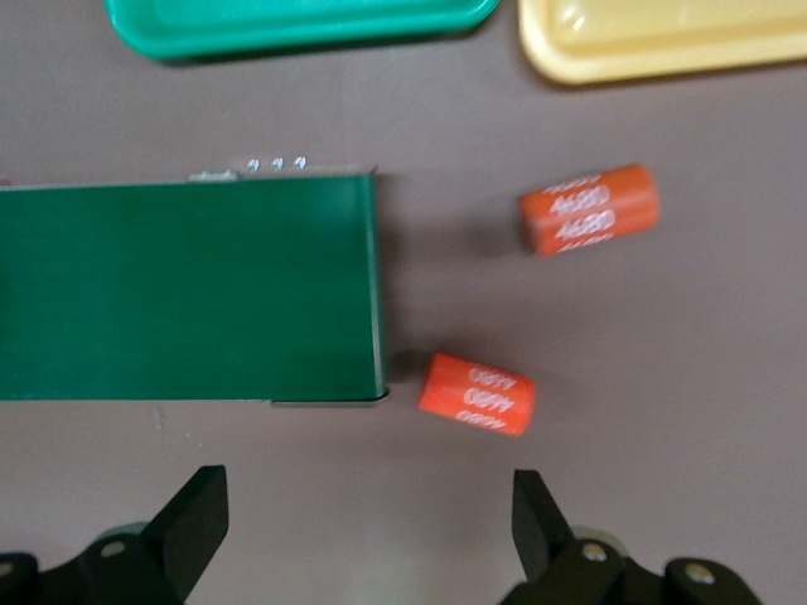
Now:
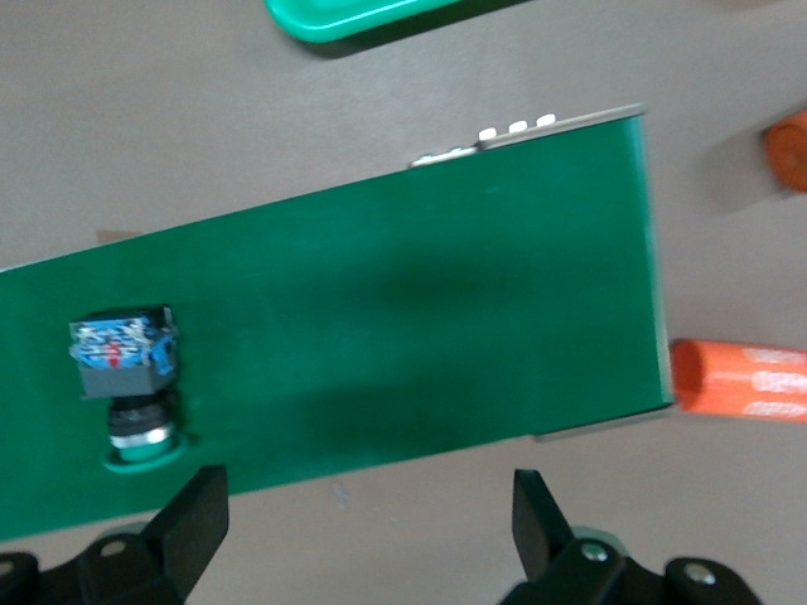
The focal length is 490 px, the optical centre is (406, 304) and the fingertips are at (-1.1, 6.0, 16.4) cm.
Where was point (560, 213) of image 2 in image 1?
[297, 240]
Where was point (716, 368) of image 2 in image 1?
[440, 380]
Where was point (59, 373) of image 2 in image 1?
out of view
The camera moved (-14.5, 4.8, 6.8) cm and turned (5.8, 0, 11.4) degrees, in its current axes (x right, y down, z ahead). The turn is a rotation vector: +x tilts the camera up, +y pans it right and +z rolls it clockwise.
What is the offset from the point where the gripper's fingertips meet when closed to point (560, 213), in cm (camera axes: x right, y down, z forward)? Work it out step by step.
In image 1: (297, 240)
Lens distortion: small
With the camera's turn undone = (297, 240) rotated by (-5.8, 0, -11.4) degrees = (292, 312)
Disparity in x = 292 - 560 = -268 px
Pixels from centre = 292 - 406 = -114 px
Depth = (focal length * move right - pixels from centre * move ahead) / disparity = (490 * (-14.5) - (-114) * 6.8) / (-268) = (-7105 - (-775.2)) / (-268) = -6329.8 / (-268) = 23.6 cm
Right of the camera = (x - centre x) * depth / focal length = (560 - 406) * 23.6 / 490 = 7.4 cm
Down from the camera = (y - centre y) * depth / focal length = (213 - 304) * 23.6 / 490 = -4.4 cm
From the fingertips = (right, down, depth) - fingertips = (7.4, -4.4, 23.6) - (-1.1, 6.0, 16.4) = (8.5, -10.4, 7.2) cm
Between the fingers? no
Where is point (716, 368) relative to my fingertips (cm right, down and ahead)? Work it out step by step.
In image 1: (440, 380)
Lens distortion: small
With the camera's turn undone = (440, 380) rotated by (-5.8, 0, -11.4) degrees = (460, 423)
Disparity in x = 460 - 716 = -256 px
Pixels from centre = 460 - 406 = 54 px
Depth = (focal length * move right - pixels from centre * move ahead) / disparity = (490 * (-14.5) - 54 * 6.8) / (-256) = (-7105 - 367.2) / (-256) = -7472.2 / (-256) = 29.2 cm
Right of the camera ~ 18.7 cm
Down from the camera ~ 3.9 cm
From the fingertips = (right, down, depth) - fingertips = (18.7, 3.9, 29.2) - (-1.1, 6.0, 16.4) = (19.8, -2.1, 12.8) cm
Between the fingers? no
